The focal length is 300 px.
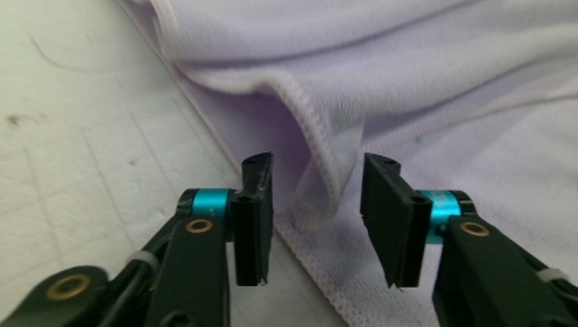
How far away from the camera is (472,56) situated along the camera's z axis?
6.71 inches

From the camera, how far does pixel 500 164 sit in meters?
0.139

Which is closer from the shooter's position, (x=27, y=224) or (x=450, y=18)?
(x=27, y=224)

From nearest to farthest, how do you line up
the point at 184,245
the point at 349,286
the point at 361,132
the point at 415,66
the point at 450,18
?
the point at 184,245 → the point at 349,286 → the point at 361,132 → the point at 415,66 → the point at 450,18

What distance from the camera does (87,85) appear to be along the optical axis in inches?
5.25

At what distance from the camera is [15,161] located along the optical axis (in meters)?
0.108

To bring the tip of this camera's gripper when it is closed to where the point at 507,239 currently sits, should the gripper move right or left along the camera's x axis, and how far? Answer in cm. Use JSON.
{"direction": "right", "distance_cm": 3.8}

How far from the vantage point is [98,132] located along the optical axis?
12.1 cm

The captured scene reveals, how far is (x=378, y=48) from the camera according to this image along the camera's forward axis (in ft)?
0.547

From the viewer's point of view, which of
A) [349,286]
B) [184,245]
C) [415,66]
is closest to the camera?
[184,245]

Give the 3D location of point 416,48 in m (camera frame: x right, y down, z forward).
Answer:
(0.075, -0.067, 0.172)

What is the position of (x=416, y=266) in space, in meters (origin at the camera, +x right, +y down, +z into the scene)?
(0.031, 0.025, 0.072)

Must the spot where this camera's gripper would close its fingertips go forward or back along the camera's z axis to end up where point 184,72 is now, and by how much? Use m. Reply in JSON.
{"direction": "forward", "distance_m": 0.022}

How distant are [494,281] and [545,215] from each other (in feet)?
0.305

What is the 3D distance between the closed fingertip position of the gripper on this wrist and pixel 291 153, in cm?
1.4

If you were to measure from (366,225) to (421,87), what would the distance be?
0.273 ft

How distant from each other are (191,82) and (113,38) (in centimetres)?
5.8

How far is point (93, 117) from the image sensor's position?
4.89 inches

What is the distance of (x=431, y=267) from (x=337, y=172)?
4.3cm

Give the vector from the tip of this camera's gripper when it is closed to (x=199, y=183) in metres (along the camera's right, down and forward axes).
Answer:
(-0.045, 0.002, 0.003)

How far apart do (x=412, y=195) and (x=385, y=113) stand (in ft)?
0.204

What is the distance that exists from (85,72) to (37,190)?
0.204 feet

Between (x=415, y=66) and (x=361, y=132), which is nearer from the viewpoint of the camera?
(x=361, y=132)

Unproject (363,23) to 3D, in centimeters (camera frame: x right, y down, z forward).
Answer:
(4.2, -7.7, 16.4)

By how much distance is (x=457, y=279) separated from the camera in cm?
6.5

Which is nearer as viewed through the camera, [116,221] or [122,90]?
[116,221]

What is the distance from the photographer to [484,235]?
66 mm
